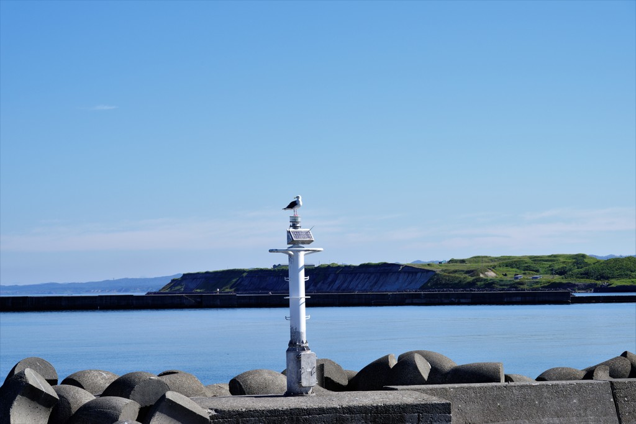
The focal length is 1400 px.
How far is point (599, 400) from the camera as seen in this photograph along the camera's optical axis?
15.0m

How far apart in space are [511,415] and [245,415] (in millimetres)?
3636

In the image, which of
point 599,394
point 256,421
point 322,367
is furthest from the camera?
point 322,367

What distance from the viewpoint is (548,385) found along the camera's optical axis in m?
14.6

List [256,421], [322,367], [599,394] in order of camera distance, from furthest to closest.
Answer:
[322,367]
[599,394]
[256,421]

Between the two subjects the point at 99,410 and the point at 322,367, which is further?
the point at 322,367

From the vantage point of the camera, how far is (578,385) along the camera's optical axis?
48.6ft

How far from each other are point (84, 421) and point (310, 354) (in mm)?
2259

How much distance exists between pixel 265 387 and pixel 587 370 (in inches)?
251

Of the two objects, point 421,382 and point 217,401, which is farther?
point 421,382

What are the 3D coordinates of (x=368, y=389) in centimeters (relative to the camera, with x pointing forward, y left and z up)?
(1896, -69, -241)

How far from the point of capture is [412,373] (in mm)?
17706

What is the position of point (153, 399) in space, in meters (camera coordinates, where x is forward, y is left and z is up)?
(15.58, 1.83, -2.09)

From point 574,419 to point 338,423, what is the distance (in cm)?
370

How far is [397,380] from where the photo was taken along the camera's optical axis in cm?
1798

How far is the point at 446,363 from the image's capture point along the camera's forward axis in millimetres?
18644

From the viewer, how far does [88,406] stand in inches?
529

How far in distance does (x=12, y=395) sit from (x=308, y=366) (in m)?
3.04

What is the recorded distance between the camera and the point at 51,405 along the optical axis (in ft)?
46.5

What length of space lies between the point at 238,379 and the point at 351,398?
207 inches

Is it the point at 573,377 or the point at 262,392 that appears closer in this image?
the point at 262,392

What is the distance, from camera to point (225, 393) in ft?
64.2

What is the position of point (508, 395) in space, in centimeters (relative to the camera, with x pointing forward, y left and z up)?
(1431, -196, -188)
